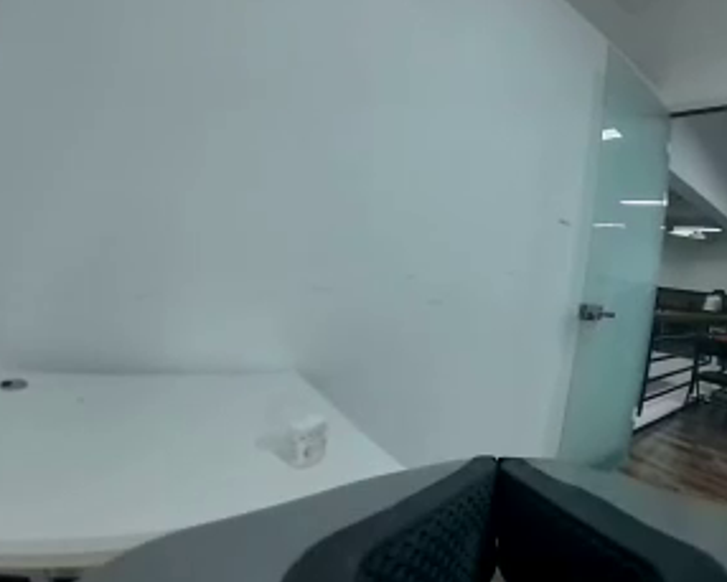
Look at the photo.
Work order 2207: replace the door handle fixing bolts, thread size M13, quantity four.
Q1. Depth check: which is nearer the camera, the spot at pixel (621,191) or the spot at pixel (374,125)?
A1. The spot at pixel (374,125).

Q2. What depth does the camera see the spot at pixel (179,19) at? (Unit: m)
A2. 0.92m.

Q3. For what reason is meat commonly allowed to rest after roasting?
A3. Resting allows the juices to redistribute, so that less liquid is lost when the meat is carved.

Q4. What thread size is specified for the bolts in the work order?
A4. The work order specifies a thread size of M13.

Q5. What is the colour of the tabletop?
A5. White

Q6. More than 2m between the camera and the spot at pixel (293,443)?
A6. No.

Q7. camera to the spot at pixel (667,423) longer than camera to the spot at pixel (570,252)?
A7. Yes.

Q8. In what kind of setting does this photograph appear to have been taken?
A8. The photograph appears to have been taken indoors, in an office-like room.

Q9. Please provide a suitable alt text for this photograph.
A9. A small white object rests on a table beside a plain wall, with a glass door to the right.

